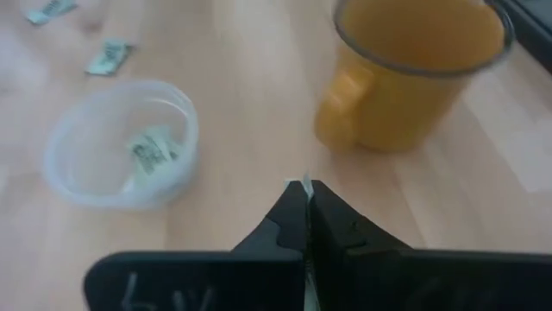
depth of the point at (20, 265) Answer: 202 mm
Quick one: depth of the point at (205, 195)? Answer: 225 mm
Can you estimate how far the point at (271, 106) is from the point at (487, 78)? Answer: 223 mm
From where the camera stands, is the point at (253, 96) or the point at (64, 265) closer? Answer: The point at (64, 265)
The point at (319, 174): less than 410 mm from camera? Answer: Yes
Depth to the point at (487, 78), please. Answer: 281 mm
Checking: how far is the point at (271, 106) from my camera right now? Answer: 272 mm
